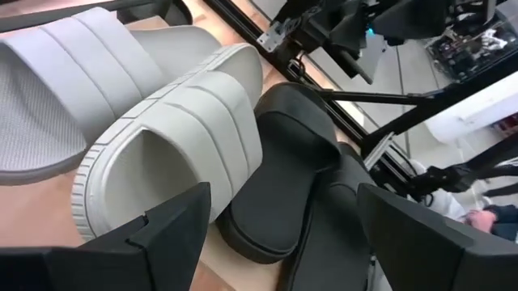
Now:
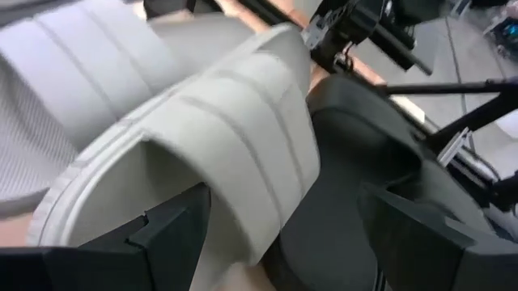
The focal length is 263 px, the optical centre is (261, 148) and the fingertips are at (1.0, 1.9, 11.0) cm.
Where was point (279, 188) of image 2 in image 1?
[232, 170]
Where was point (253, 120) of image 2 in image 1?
[217, 123]
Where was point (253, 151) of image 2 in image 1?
[217, 144]
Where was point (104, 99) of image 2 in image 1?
[106, 99]
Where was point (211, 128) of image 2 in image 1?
[190, 126]
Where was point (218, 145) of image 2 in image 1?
[192, 139]
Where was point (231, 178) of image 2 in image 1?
[203, 161]
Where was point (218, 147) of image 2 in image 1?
[192, 140]
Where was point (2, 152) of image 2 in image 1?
[6, 124]
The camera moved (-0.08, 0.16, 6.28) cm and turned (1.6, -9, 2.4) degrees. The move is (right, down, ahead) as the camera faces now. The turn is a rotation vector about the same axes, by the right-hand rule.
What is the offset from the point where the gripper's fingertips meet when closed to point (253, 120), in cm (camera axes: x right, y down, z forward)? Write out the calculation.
Match in image 1: (217, 123)
Lens distortion: small
Without the rotation = (217, 123) rotated by (-1.6, 9, -2.4) degrees = (258, 132)
Parallax in y = 132 - 120 = 12 px
Pixels from centre = 132 - 148 = -16 px
Depth = (focal length * move down - pixels from centre * move ahead) / parallax = (263 * 0.16 - (-16) * 6.28) / 12 = (42.08 - (-100.48)) / 12 = 142.56 / 12 = 11.9 cm
Right of the camera = (x - centre x) * depth / focal length = (253 - 261) * 11.9 / 263 = -0.4 cm
Down from the camera = (y - centre y) * depth / focal length = (120 - 148) * 11.9 / 263 = -1.3 cm
From the fingertips = (right, down, depth) - fingertips = (-0.4, -1.3, 11.9) - (1.0, 1.9, 11.0) = (-1.4, -3.2, 0.9) cm
Between the fingers? no
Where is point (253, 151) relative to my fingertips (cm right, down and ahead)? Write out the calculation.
Match in image 1: (217, 144)
Lens distortion: small
Without the rotation = (217, 144) rotated by (-1.6, 9, -2.4) degrees = (259, 152)
Parallax in x = 259 - 253 = 6 px, too small to triangulate
Depth ≈ 12.2 cm
Right of the camera = (x - centre x) * depth / focal length = (253 - 261) * 12.2 / 263 = -0.4 cm
Down from the camera = (y - centre y) * depth / focal length = (151 - 148) * 12.2 / 263 = 0.1 cm
From the fingertips = (right, down, depth) - fingertips = (-0.4, 0.1, 12.2) - (1.0, 1.9, 11.0) = (-1.4, -1.8, 1.2) cm
Between the fingers? no
